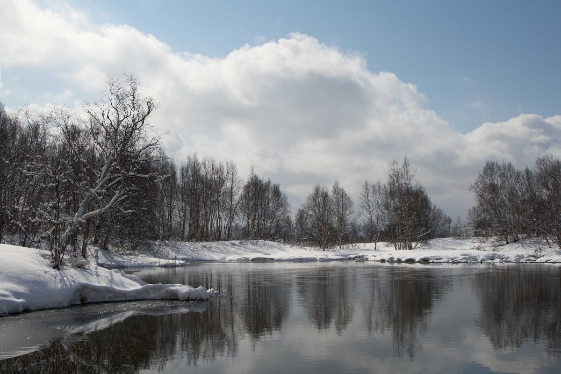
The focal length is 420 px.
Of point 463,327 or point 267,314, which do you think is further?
point 267,314

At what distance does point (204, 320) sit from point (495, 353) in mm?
7567

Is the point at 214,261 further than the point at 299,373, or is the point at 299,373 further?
the point at 214,261

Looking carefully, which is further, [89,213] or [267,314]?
[89,213]

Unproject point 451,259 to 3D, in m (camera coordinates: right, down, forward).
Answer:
(17.35, 7.36, 42.09)

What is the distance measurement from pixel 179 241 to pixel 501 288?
146 feet

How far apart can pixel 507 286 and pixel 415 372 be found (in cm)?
1510

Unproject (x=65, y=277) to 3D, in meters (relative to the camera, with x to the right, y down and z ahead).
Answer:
(-7.66, 3.22, 14.80)

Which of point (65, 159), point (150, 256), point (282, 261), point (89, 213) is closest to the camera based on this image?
point (89, 213)

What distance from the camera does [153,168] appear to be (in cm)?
4728

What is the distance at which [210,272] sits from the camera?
30.7 m

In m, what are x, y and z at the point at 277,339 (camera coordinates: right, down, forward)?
(-0.07, 3.67, 10.00)

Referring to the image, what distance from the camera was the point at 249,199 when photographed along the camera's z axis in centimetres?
6931

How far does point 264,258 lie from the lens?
5309 cm

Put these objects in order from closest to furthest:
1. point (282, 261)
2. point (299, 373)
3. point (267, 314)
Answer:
point (299, 373) → point (267, 314) → point (282, 261)

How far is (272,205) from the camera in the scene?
248 feet

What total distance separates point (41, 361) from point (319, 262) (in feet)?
140

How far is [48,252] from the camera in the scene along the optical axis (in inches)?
674

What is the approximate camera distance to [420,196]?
2734 inches

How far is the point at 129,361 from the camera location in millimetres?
8125

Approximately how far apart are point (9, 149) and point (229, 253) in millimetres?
30852

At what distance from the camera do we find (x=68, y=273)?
15.2m

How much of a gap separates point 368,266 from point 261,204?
3683 centimetres
